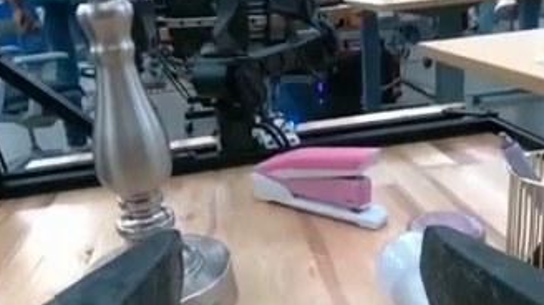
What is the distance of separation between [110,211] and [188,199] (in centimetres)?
9.6

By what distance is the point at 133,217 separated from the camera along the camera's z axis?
0.412m

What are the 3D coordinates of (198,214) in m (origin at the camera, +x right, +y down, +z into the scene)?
(-0.086, 0.072, 0.617)

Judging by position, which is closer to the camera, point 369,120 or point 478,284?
point 478,284

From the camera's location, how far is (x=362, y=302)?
41.9 cm

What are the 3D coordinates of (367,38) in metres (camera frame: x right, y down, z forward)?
(0.535, -0.642, 3.088)

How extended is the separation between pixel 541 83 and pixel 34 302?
715 mm

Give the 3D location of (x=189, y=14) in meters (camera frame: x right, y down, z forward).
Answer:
(-0.093, -0.156, 0.607)

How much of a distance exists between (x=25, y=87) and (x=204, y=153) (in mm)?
258

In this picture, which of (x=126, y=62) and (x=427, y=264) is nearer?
(x=427, y=264)

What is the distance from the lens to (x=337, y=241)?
1.704 feet

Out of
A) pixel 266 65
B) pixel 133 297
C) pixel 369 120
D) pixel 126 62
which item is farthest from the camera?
pixel 369 120

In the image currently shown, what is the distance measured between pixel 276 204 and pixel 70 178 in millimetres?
324

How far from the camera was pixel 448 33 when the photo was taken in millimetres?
2140

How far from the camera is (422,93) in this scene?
140.40 inches

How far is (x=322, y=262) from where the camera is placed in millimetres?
484

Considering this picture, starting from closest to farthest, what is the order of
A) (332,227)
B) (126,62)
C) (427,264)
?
1. (427,264)
2. (126,62)
3. (332,227)

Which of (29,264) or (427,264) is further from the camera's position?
(29,264)

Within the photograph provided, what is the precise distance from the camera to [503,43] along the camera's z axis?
1.108 metres

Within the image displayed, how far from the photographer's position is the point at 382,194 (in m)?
0.613

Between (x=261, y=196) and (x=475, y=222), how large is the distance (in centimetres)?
26.2

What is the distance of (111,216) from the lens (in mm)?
641
